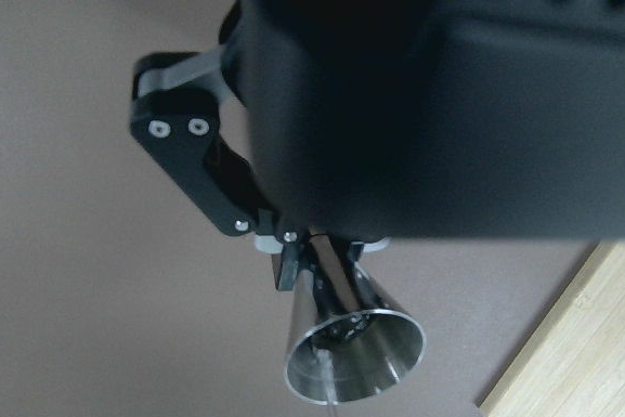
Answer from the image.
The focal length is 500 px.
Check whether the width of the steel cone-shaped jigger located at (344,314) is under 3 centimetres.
nope
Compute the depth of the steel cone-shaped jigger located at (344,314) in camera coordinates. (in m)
It's 0.157 metres away.
